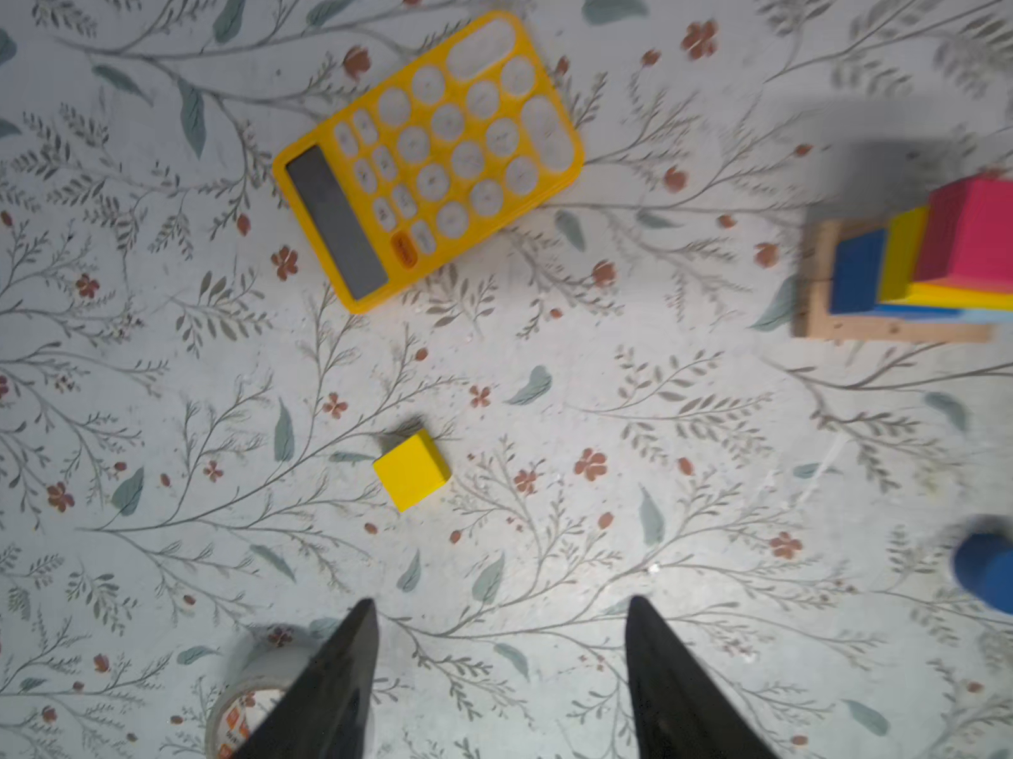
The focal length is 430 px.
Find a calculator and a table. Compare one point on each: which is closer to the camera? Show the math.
Calculator: at (428, 156), depth ≈ 21.0 cm
Table: at (89, 406), depth ≈ 26.2 cm
Compare the depths: 21.0 < 26.2
Closer: calculator
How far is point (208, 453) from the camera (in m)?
0.255
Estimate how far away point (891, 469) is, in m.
0.210
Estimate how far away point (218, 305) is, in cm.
24.6
